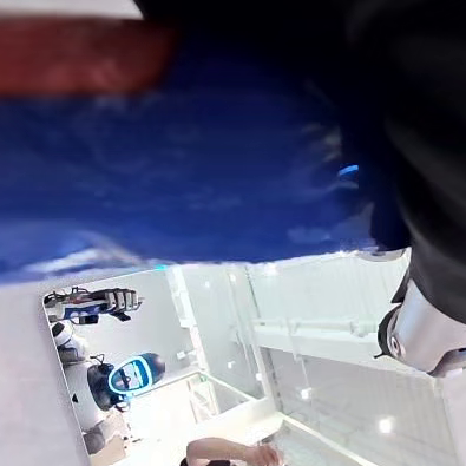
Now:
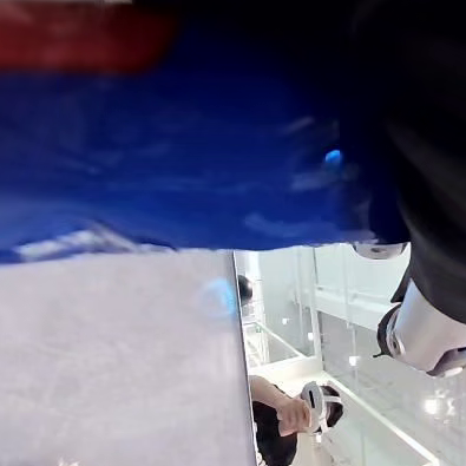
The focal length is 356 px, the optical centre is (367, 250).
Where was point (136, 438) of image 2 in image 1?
out of view
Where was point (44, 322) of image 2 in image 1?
out of view
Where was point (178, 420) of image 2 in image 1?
out of view
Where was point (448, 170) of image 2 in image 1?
on the gripper
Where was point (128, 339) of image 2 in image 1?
out of view
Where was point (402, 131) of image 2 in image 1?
on the gripper
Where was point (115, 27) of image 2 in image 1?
on the gripper
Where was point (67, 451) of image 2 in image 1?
out of view
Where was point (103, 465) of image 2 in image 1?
out of view
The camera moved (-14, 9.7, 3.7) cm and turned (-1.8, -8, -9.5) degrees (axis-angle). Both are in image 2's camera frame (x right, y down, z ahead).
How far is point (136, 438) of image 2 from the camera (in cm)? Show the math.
In image 1: out of view, so can't triangulate
Depth by eye ≈ 33.5 cm
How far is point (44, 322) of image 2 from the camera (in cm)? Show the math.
In image 1: out of view, so can't triangulate
Depth by eye ≈ 30.2 cm
